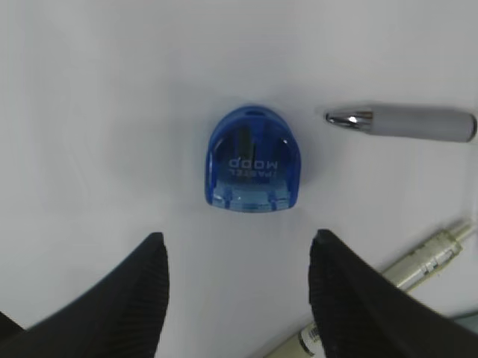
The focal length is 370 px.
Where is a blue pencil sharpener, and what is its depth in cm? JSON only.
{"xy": [254, 165], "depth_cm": 13.4}
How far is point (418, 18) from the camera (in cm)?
13.5
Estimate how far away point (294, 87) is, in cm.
14.3
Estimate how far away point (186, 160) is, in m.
0.15
